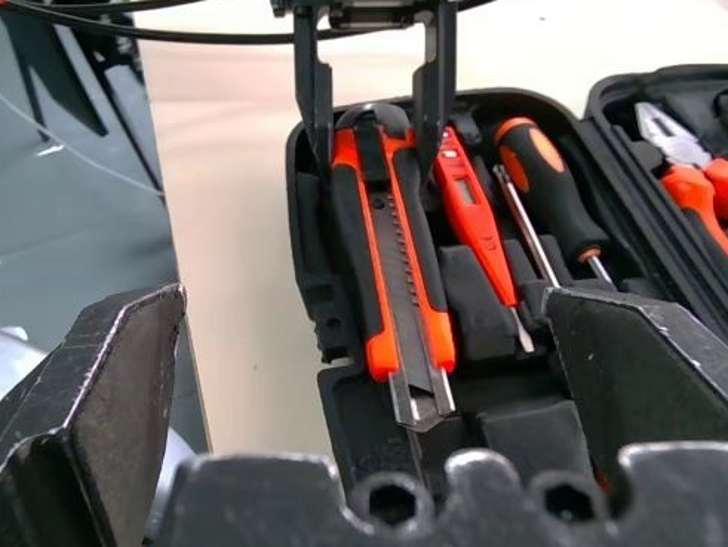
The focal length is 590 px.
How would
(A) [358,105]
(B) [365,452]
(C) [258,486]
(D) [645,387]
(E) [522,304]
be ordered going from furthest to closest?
(A) [358,105]
(E) [522,304]
(B) [365,452]
(D) [645,387]
(C) [258,486]

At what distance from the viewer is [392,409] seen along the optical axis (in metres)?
0.19

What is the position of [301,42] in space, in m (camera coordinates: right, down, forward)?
(-0.024, -0.091, 0.232)

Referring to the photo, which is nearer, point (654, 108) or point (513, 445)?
point (513, 445)

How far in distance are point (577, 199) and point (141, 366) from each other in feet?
0.73

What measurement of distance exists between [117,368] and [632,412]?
0.07 metres

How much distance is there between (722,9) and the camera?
408 mm

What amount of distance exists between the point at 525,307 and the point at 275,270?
0.10 meters

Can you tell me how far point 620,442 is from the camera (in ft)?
0.27

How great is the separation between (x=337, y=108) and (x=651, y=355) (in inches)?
8.97

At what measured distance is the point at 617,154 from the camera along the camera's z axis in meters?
0.27

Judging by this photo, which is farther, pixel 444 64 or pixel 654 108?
pixel 654 108

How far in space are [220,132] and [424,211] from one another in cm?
12.6

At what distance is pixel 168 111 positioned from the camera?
0.32 m

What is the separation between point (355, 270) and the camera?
214mm

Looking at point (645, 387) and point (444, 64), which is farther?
point (444, 64)

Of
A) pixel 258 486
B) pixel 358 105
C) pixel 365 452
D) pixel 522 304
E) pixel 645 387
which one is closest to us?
pixel 258 486

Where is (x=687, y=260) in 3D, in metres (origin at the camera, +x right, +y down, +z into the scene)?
(0.124, -0.005, 0.235)

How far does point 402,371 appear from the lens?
19.2 cm

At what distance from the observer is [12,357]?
0.36 meters

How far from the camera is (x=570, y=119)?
28.4 centimetres

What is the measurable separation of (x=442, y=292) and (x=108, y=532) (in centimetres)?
16.2

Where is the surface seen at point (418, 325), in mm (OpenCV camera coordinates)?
(19, 18, 205)
